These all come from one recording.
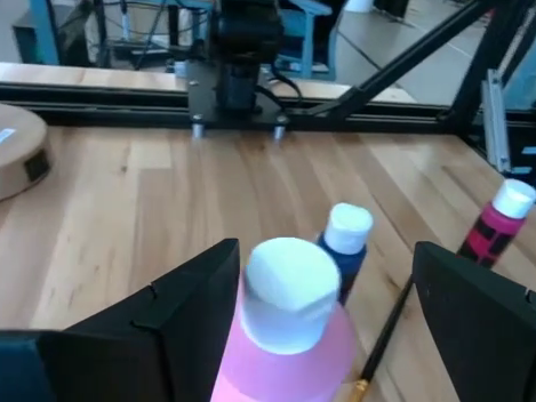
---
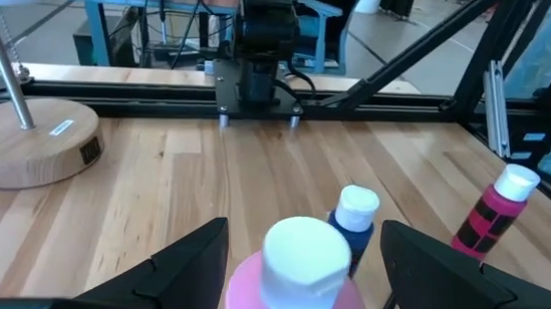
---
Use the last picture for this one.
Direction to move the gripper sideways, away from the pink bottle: left.
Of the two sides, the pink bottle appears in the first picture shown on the right.
